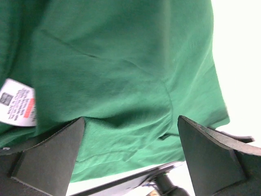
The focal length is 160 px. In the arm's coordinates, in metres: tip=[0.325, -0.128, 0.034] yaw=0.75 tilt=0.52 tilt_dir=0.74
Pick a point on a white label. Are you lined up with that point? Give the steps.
White label: at (18, 102)
Spot straight below the gripper: (121, 106)
Offset right in the picture ≈ -0.070 m
Offset up in the picture ≈ 0.047 m
Picture right, in the arm's axes = (cos(yaw), sin(yaw)) = (cos(0.75), sin(0.75)) = (0.732, 0.682)
Picture up, in the arm's axes = (-sin(yaw), cos(yaw)) = (-0.682, 0.732)
Move = offset right × picture right + offset up × picture up = -0.070 × (0.732, 0.682) + 0.047 × (-0.682, 0.732) = (-0.083, -0.013) m
Target = tip + move = (0.325, -0.128) + (-0.083, -0.013) = (0.242, -0.141) m
Distance to move = √((-0.083)² + (-0.013)²) = 0.084 m
Lined up (within 0.02 m)? 0.084 ≥ 0.02, so no
